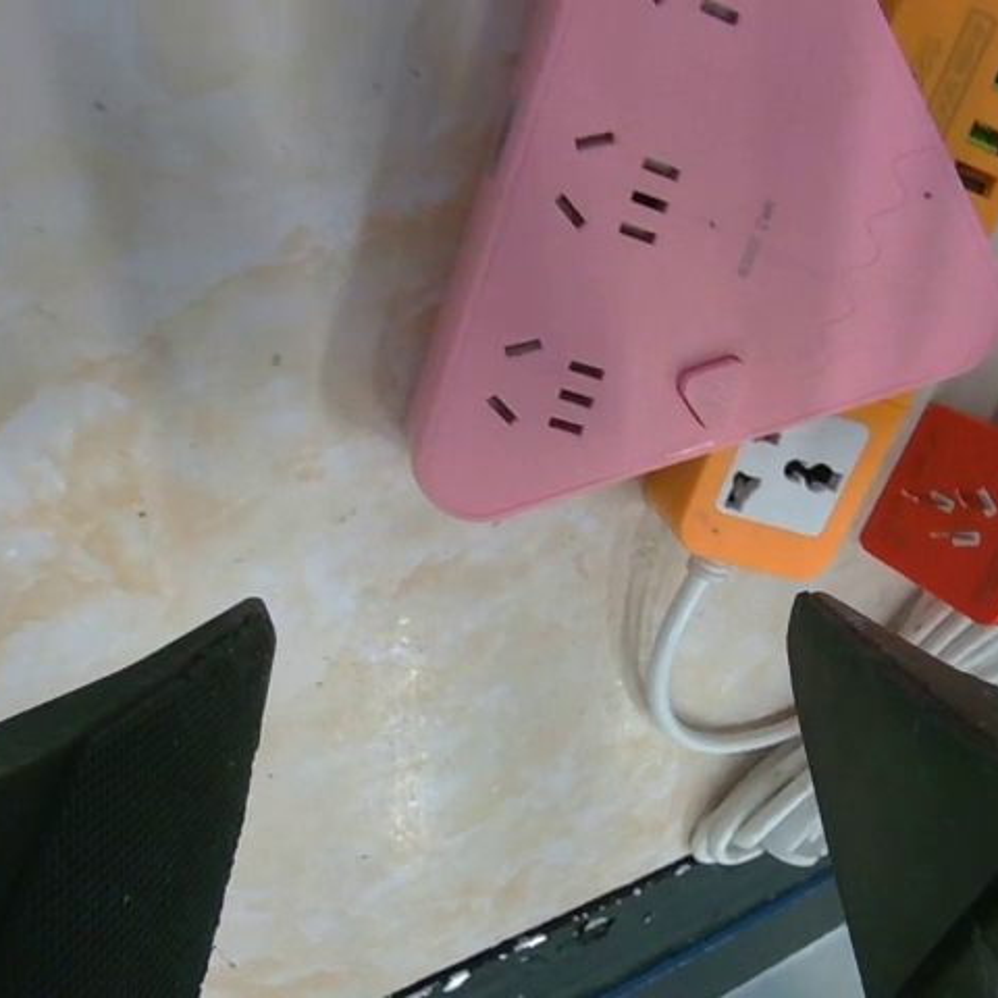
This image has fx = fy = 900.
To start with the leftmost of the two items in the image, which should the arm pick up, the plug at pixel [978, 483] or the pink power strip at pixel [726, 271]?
the pink power strip
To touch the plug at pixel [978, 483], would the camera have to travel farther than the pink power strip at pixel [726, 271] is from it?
yes
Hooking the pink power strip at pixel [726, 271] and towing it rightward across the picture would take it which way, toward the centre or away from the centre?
away from the centre
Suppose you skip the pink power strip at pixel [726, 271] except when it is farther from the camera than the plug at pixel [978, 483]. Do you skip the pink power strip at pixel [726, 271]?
yes
